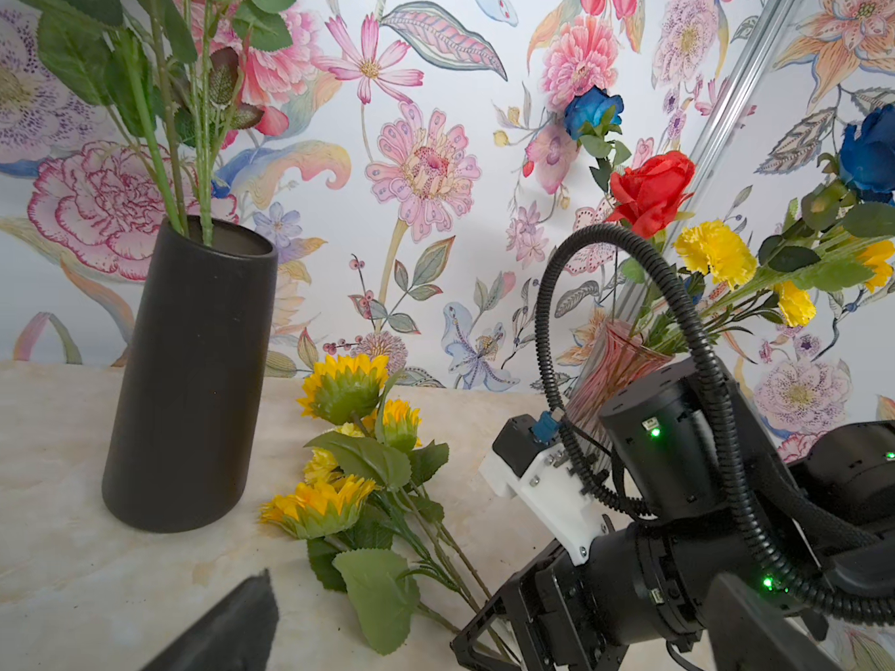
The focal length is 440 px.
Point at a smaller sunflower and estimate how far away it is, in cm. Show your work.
Position in the image: (343, 385)
Edge pixels: (304, 389), (381, 389)
Span in pixels = 381 - 304 = 77 px
Physical span ≈ 7.6 cm
Depth = focal length · physical span / span in pixels = 440 · 7.6 / 77 = 43.4 cm
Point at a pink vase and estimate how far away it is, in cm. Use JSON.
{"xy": [627, 360], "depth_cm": 55.8}
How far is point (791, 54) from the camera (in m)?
0.712
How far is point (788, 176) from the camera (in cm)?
69.9
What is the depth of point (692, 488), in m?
0.203
